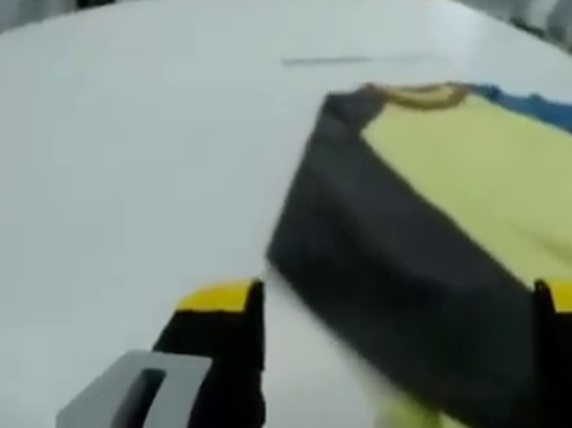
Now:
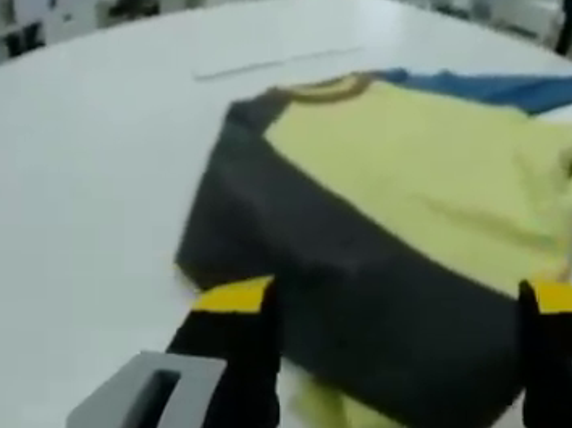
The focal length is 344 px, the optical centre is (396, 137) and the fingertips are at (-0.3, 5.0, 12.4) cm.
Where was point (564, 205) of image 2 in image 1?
out of view
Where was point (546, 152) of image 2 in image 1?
out of view
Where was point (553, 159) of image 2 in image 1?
out of view
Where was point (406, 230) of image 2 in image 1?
[504, 253]
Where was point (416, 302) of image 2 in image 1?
[513, 328]
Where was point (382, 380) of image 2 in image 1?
[476, 400]
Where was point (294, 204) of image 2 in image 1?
[393, 212]
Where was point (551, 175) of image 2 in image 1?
out of view
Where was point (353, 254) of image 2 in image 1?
[455, 272]
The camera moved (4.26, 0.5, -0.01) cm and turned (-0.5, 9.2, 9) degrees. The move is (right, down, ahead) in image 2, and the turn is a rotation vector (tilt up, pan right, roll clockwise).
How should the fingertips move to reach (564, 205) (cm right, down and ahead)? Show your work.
Match in image 1: out of view, so can't triangulate
Depth by eye ≈ 25.3 cm
Right of the camera ≈ 13.7 cm
Down from the camera ≈ 5.5 cm
From the fingertips = (right, down, depth) − fingertips = (13.7, 5.5, 25.3) − (-0.3, 5.0, 12.4) = (14.0, 0.5, 12.9) cm
Would the fingertips close on that exact spot? no
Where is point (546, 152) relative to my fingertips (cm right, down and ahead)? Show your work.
Match in image 1: out of view, so can't triangulate
Depth by eye ≈ 30.5 cm
Right of the camera ≈ 14.3 cm
Down from the camera ≈ 1.4 cm
From the fingertips = (right, down, depth) − fingertips = (14.3, 1.4, 30.5) − (-0.3, 5.0, 12.4) = (14.6, -3.6, 18.1) cm
Would the fingertips close on that exact spot? no
